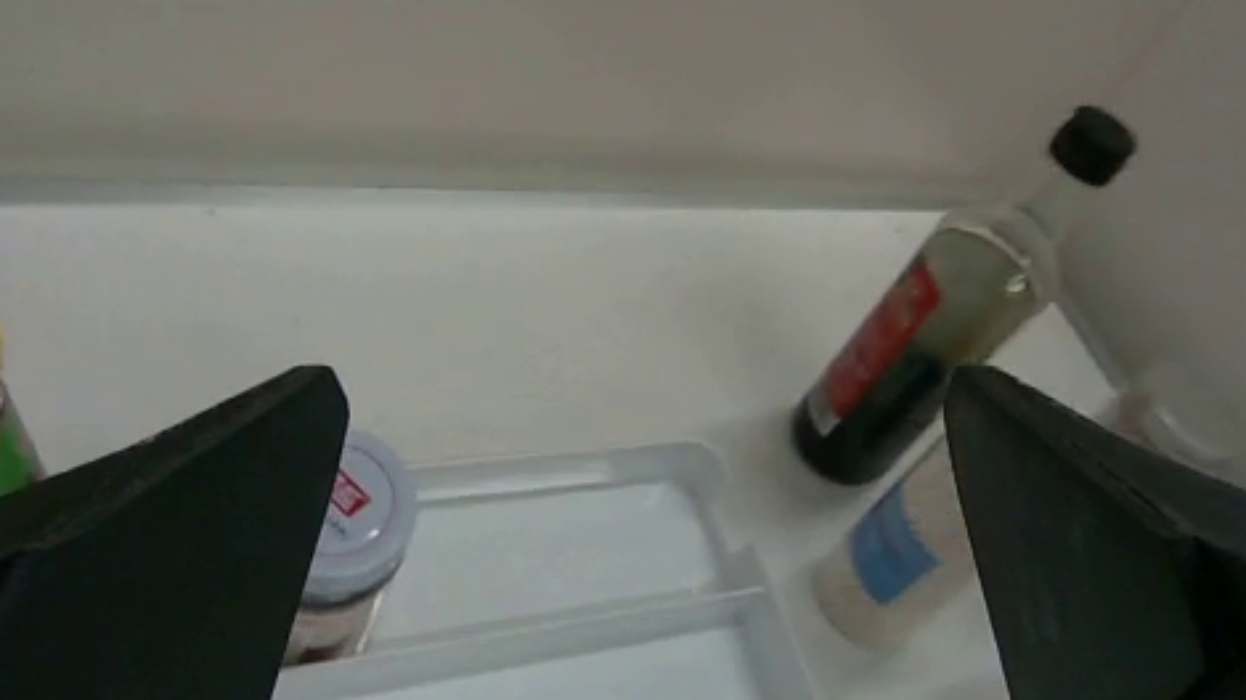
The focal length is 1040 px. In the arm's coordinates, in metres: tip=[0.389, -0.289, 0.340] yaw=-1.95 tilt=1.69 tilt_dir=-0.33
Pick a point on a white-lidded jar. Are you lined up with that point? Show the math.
White-lidded jar: pixel (369, 510)
Spot straight below the gripper: below the picture
Error right in the picture ≈ -0.021 m
Error up in the picture ≈ 0.112 m
Picture right, in the arm's axes = (cos(yaw), sin(yaw)) = (cos(-1.95), sin(-1.95)) = (-0.370, -0.929)
Picture up, in the arm's axes = (-sin(yaw), cos(yaw)) = (0.929, -0.370)
Move = error right × picture right + error up × picture up = -0.021 × (-0.370, -0.929) + 0.112 × (0.929, -0.370) = (0.112, -0.022) m
Goal = tip + move = (0.389, -0.289) + (0.112, -0.022) = (0.501, -0.311) m
Distance to move = √(0.112² + (-0.022)²) = 0.114 m
Lined up (within 0.02 m)? 0.114 ≥ 0.02, so no
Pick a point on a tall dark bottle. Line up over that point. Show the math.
Tall dark bottle: pixel (984, 271)
Spot straight below the gripper: below the picture
Error right in the picture ≈ 0.216 m
Error up in the picture ≈ 0.249 m
Picture right, in the arm's axes = (cos(yaw), sin(yaw)) = (cos(-1.95), sin(-1.95)) = (-0.370, -0.929)
Picture up, in the arm's axes = (-sin(yaw), cos(yaw)) = (0.929, -0.370)
Move = error right × picture right + error up × picture up = 0.216 × (-0.370, -0.929) + 0.249 × (0.929, -0.370) = (0.151, -0.293) m
Goal = tip + move = (0.389, -0.289) + (0.151, -0.293) = (0.540, -0.582) m
Distance to move = √(0.151² + (-0.293)²) = 0.330 m
Lined up before moving (within 0.02 m)? 0.330 ≥ 0.02, so no
